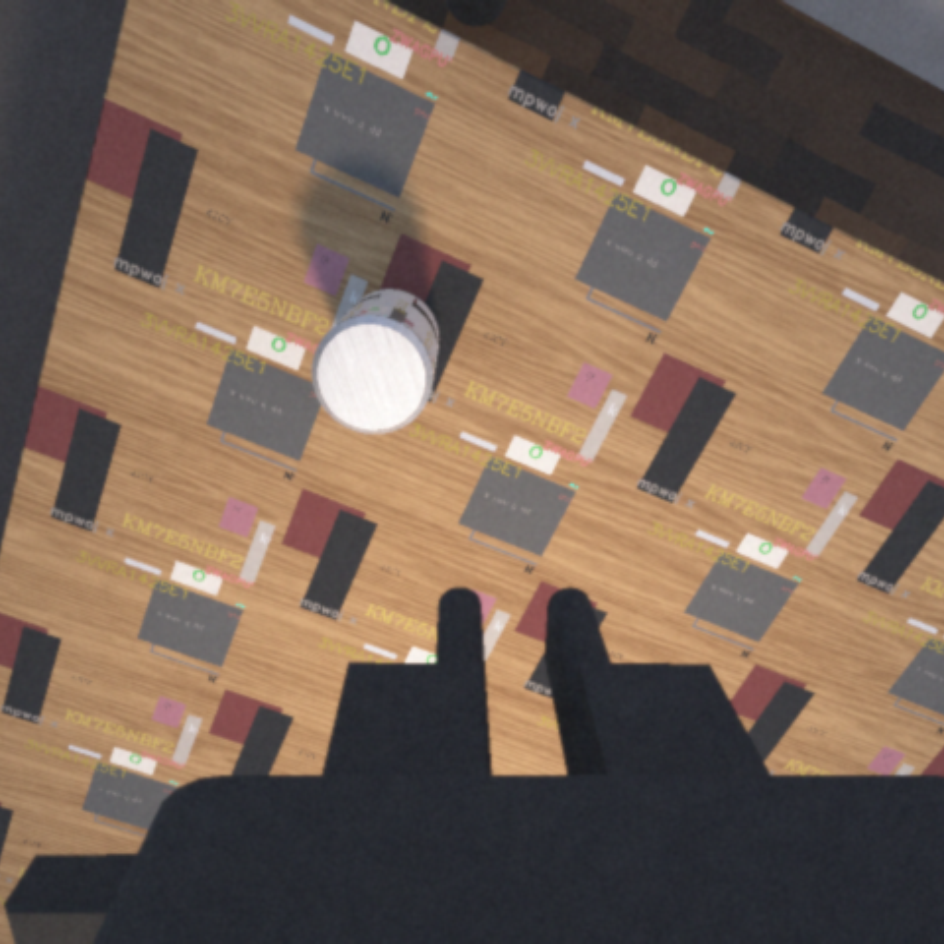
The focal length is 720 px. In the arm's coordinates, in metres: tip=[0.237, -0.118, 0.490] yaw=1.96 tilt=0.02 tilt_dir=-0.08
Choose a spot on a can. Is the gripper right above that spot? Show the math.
Can: at (378, 362)
Where the gripper would land: (474, 300)
Error right in the picture ≈ -0.053 m
Error up in the picture ≈ -0.017 m
Picture right, in the arm's axes = (cos(yaw), sin(yaw)) = (cos(1.96), sin(1.96)) = (-0.379, 0.925)
Picture up, in the arm's axes = (-sin(yaw), cos(yaw)) = (-0.925, -0.379)
Move = error right * picture right + error up * picture up = -0.053 * (-0.379, 0.925) + (-0.017) * (-0.925, -0.379) = (0.036, -0.043) m
Target = tip + move = (0.237, -0.118) + (0.036, -0.043) = (0.273, -0.161) m
Distance to move = sqrt(0.036^2 + (-0.043)^2) = 0.056 m
Lined up (within 0.02 m)? 0.056 >= 0.02, so no
